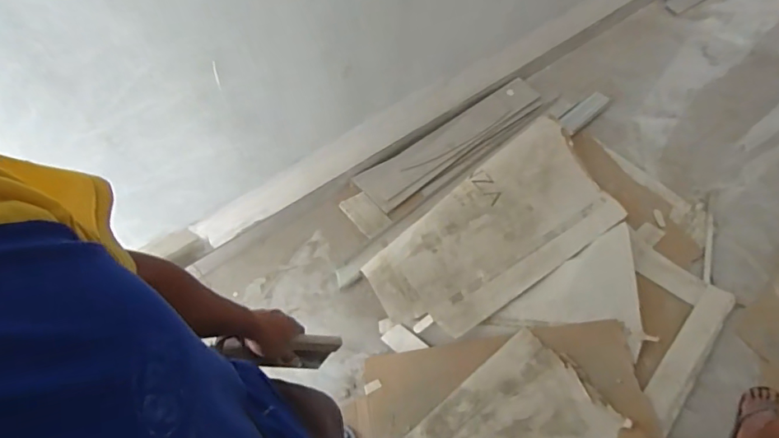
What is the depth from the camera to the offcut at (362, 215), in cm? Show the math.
Edge pixels: (348, 197), (382, 231)
Physical size across the view ≈ 16.6 cm
Size in the image = √((382 - 348)² + (231 - 197)²) = 48 px
Focal length ≈ 480 px
Depth = focal length × physical size / size in the image = 480 × 16.6 / 48 = 166.0 cm
